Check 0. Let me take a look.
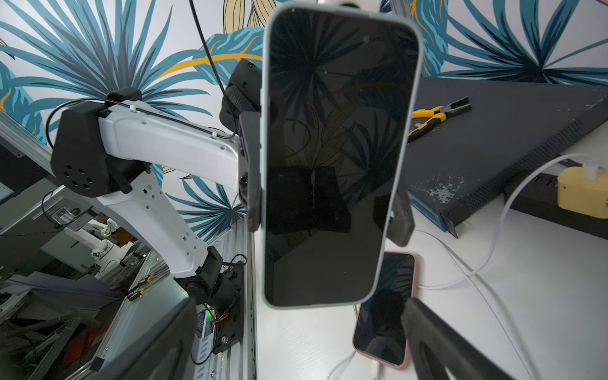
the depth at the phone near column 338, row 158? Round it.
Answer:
11 cm
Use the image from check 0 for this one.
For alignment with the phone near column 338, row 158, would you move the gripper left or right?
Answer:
right
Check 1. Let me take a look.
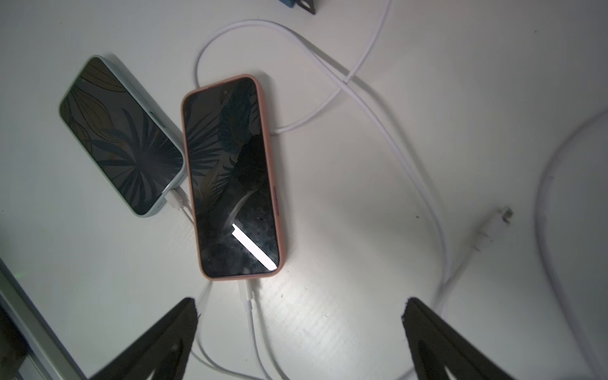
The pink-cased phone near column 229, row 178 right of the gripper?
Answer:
nope
